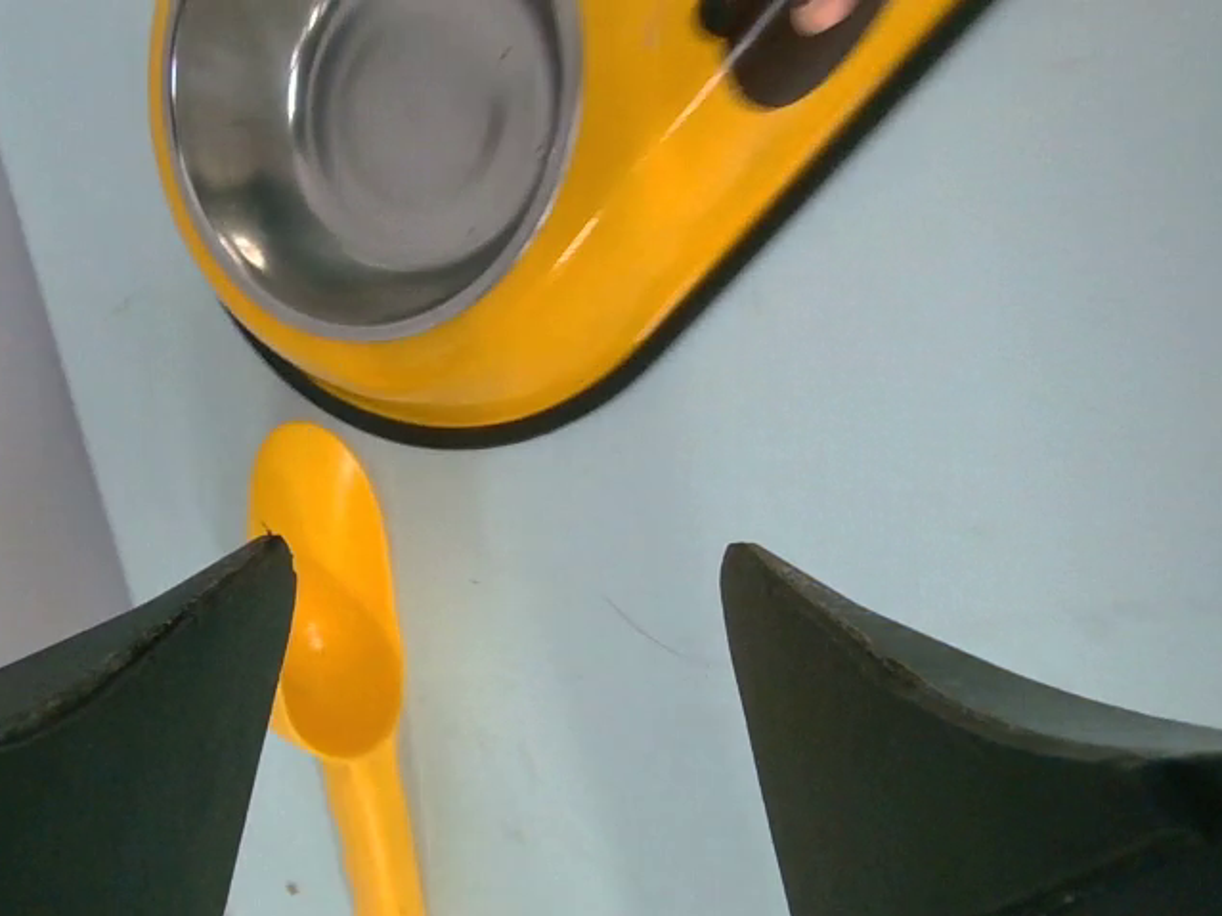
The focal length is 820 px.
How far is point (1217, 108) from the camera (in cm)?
18.9
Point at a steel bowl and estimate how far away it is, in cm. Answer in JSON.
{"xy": [373, 115], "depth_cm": 27.6}
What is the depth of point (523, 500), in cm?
28.2
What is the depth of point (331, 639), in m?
0.289
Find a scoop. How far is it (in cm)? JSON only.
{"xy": [312, 501], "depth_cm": 27.1}
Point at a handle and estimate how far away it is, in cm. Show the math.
Location: (362, 779)
Edges: (340, 842), (410, 827)
Span in the image = √((410 − 340)² + (842 − 827)²) = 72 px
Actual span ≈ 2.6 cm
Distance from the camera = focal length × actual span / span in the image = 820 × 2.6 / 72 = 29.6 cm
